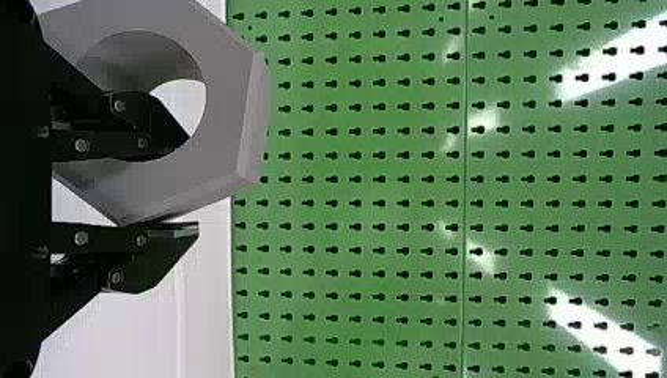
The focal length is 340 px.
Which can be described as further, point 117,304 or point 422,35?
point 117,304

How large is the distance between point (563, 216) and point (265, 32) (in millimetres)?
641

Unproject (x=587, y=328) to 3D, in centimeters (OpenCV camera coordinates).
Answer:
(44.9, 24.3, 59.8)

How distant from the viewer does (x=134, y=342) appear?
2.223ft

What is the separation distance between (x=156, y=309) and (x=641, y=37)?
3.332 feet

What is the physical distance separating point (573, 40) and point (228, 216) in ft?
2.281

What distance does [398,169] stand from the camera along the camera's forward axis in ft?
2.055

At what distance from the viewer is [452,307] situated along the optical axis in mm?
623

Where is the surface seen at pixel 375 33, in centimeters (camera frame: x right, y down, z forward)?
(7.4, -29.2, 62.5)

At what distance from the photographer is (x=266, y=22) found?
2.086 feet

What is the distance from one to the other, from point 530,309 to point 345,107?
498mm

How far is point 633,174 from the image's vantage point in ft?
1.919

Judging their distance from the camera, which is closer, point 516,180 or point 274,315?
point 516,180

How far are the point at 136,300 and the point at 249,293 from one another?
0.751 feet

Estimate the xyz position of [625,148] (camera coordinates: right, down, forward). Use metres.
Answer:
(0.505, -0.076, 0.585)

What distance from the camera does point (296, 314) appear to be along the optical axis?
65.3 cm

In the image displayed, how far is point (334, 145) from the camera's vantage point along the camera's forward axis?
0.635 metres

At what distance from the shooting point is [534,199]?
0.604 metres

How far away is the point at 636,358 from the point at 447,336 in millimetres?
323

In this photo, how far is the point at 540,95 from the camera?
59.6 cm
